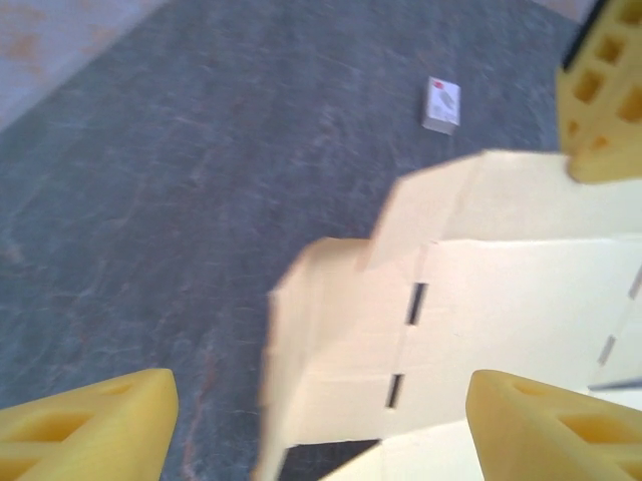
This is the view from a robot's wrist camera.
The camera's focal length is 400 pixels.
Q1. Depth-wise, which is further back, the spot at (355, 289) or the spot at (174, 204)?
(A) the spot at (355, 289)
(B) the spot at (174, 204)
A1. (B) the spot at (174, 204)

Q2. Depth-wise, which is further back, the spot at (480, 415) or the spot at (210, 16)?
(A) the spot at (480, 415)
(B) the spot at (210, 16)
A2. (B) the spot at (210, 16)

Q3. Depth-wise, which is further back, the spot at (252, 181) or the spot at (412, 135)?
(A) the spot at (252, 181)
(B) the spot at (412, 135)
A3. (B) the spot at (412, 135)

Q4. Is the separation between the spot at (489, 78) and the camera under 800mm?
(A) Yes
(B) No
A4. (A) Yes

